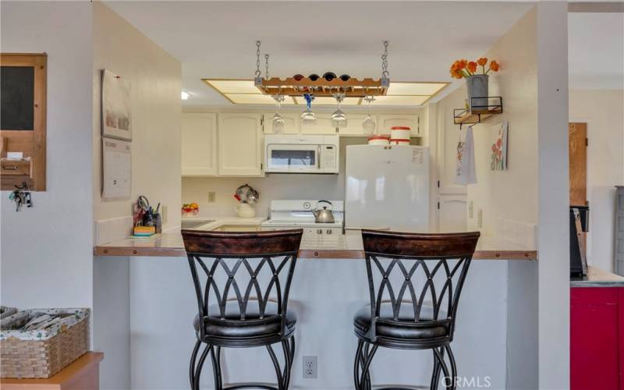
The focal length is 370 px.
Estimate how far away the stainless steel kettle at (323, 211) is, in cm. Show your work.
Edges: (323, 199), (323, 223)
True size ≈ 22.8 cm
Size in the image = 223 - 199 = 24 px
Distance from the camera = focal length * true size / size in the image = 370 * 22.8 / 24 = 351.5 cm
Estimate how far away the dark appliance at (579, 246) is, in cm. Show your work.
Edges: (579, 206), (579, 278)
True size ≈ 33.9 cm
Size in the image = 278 - 206 = 72 px
Distance from the camera = focal length * true size / size in the image = 370 * 33.9 / 72 = 174.2 cm
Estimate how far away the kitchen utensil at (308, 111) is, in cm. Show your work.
Edges: (310, 94), (307, 122)
True size ≈ 17.0 cm
Size in the image = sqrt((310 - 307)^2 + (122 - 94)^2) = 28 px
Distance from the camera = focal length * true size / size in the image = 370 * 17.0 / 28 = 224.6 cm
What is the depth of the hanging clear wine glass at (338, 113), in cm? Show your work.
Edges: (335, 95), (339, 129)
True size ≈ 20.5 cm
Size in the image = sqrt((339 - 335)^2 + (129 - 95)^2) = 34 px
Distance from the camera = focal length * true size / size in the image = 370 * 20.5 / 34 = 223.1 cm
